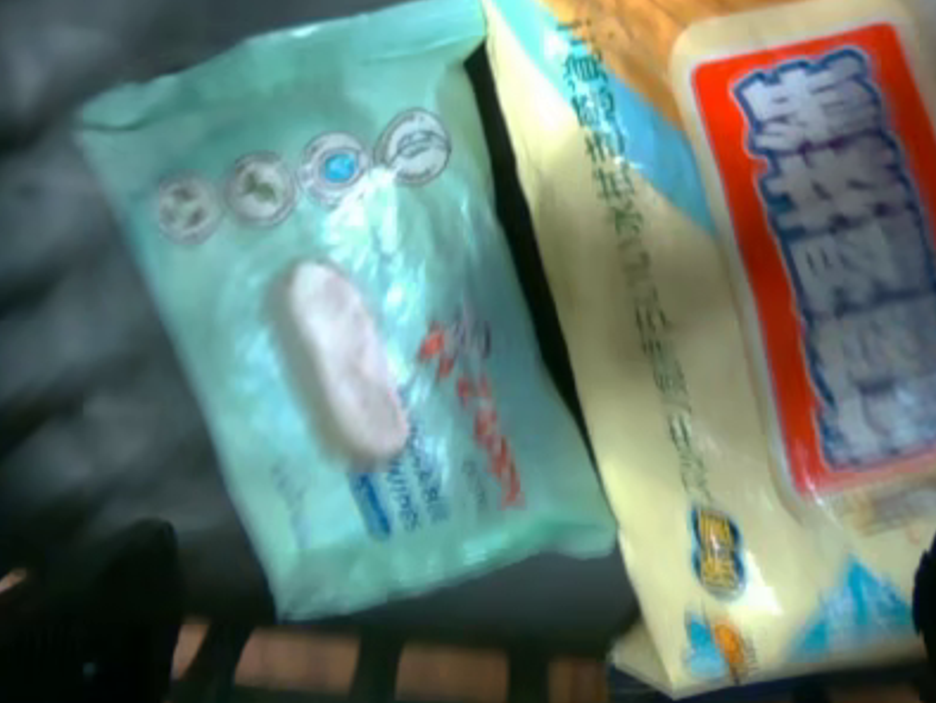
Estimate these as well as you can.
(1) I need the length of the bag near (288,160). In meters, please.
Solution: It's about 0.117 m long.
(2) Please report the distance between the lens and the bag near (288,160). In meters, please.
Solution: 0.143 m, roughly.
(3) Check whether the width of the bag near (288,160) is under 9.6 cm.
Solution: Yes
